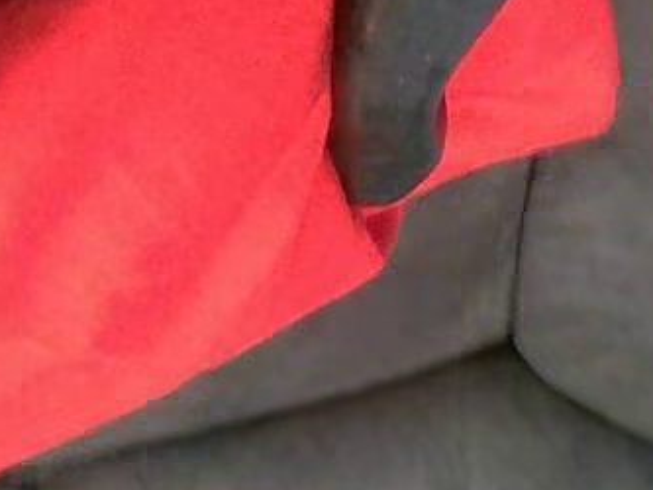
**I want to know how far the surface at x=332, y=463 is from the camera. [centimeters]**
64.1 centimetres.

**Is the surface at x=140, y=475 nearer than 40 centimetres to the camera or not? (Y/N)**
N.

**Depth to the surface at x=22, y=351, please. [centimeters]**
6.2 centimetres.

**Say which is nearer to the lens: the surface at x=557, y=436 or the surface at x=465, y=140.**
The surface at x=465, y=140.

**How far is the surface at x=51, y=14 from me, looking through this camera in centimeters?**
5.5 centimetres.

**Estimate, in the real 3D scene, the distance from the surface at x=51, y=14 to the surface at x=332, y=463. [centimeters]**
61.7 centimetres.

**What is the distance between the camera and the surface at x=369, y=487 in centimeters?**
63.5 centimetres.

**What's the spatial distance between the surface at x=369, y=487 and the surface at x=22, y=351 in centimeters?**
60.3 centimetres.

